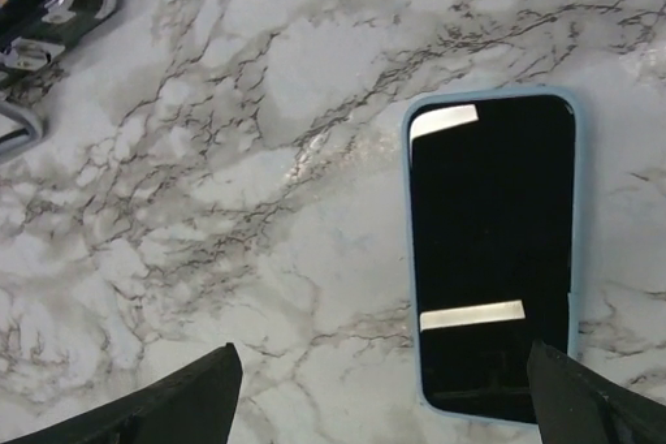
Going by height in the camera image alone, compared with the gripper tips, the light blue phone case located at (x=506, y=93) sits higher.
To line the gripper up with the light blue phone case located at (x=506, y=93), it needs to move 4.7cm right.
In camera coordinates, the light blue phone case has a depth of 20.1cm.
